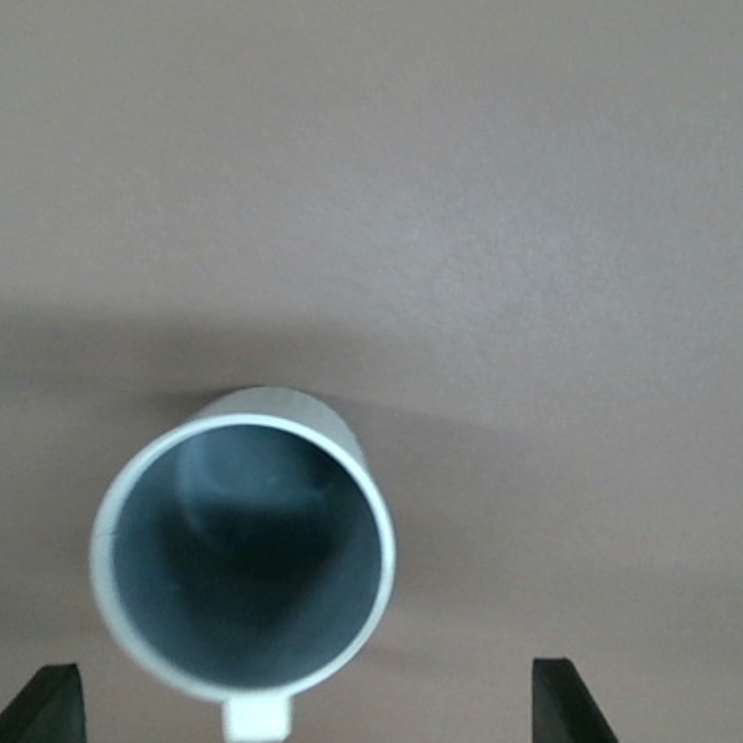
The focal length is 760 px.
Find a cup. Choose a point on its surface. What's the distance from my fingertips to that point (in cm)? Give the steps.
Where the fingertips would meet: at (308, 675), depth ≈ 16.4 cm
Cup: at (242, 533), depth ≈ 30.2 cm
Ahead = object depth − fingertip depth = 30.2 − 16.4 = 13.8 cm
Right of the fingertips ≈ -3.5 cm
Down from the fingertips ≈ -0.6 cm
Total distance = √(ahead² + right² + down²) = √(13.8² + (-3.5)² + (-0.6)²) = 14.2 cm
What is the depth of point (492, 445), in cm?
30.2
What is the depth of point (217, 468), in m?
0.298
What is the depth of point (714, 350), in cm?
29.9
